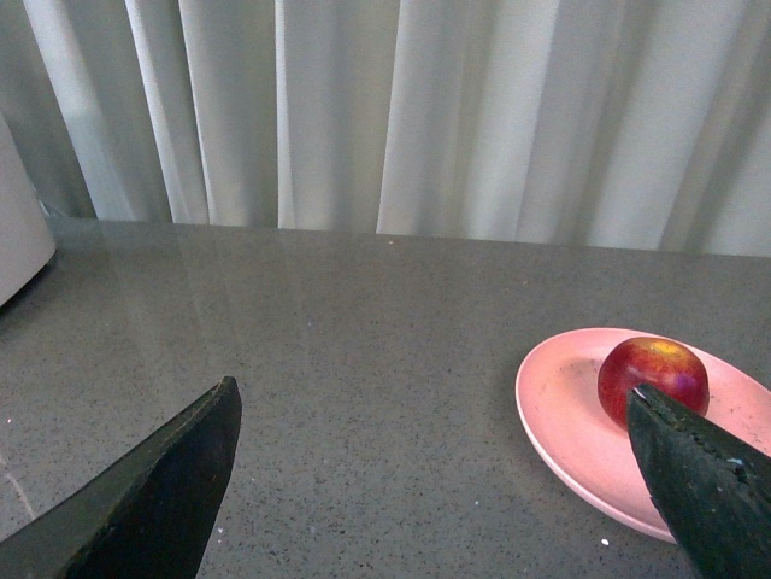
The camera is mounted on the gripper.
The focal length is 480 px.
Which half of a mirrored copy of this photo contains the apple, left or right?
left
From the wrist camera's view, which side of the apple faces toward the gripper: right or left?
left
